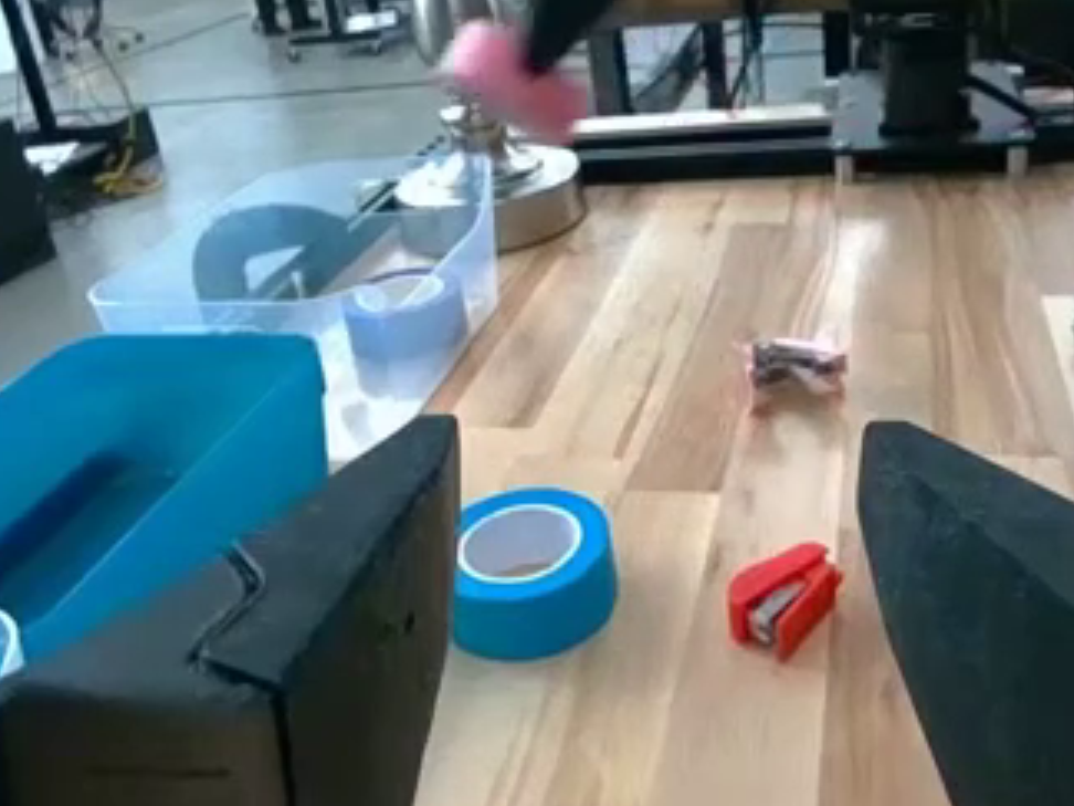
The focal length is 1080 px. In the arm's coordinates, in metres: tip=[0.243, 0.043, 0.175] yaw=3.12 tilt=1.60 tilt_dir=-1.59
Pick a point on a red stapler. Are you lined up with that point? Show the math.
Red stapler: pixel (783, 588)
Where the gripper would land, going straight down: below the picture
Gap right in the picture ≈ 0.040 m
Gap up in the picture ≈ 0.205 m
Picture right, in the arm's axes = (cos(yaw), sin(yaw)) = (cos(3.12), sin(3.12)) = (-1.000, 0.022)
Picture up, in the arm's axes = (-sin(yaw), cos(yaw)) = (-0.022, -1.000)
Move = gap right * picture right + gap up * picture up = 0.040 * (-1.000, 0.022) + 0.205 * (-0.022, -1.000) = (-0.045, -0.204) m
Target = tip + move = (0.243, 0.043) + (-0.045, -0.204) = (0.198, -0.161) m
Distance to move = sqrt((-0.045)^2 + (-0.204)^2) = 0.209 m
Lined up (within 0.02 m)? 0.209 >= 0.02, so no
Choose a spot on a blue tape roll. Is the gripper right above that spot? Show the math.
Blue tape roll: pixel (535, 535)
Where the gripper would land, going straight down: below the picture
Gap right in the picture ≈ -0.042 m
Gap up in the picture ≈ 0.236 m
Picture right, in the arm's axes = (cos(yaw), sin(yaw)) = (cos(3.12), sin(3.12)) = (-1.000, 0.022)
Picture up, in the arm's axes = (-sin(yaw), cos(yaw)) = (-0.022, -1.000)
Move = gap right * picture right + gap up * picture up = -0.042 * (-1.000, 0.022) + 0.236 * (-0.022, -1.000) = (0.037, -0.237) m
Target = tip + move = (0.243, 0.043) + (0.037, -0.237) = (0.280, -0.194) m
Distance to move = sqrt(0.037^2 + (-0.237)^2) = 0.240 m
Lined up (within 0.02 m)? 0.240 >= 0.02, so no
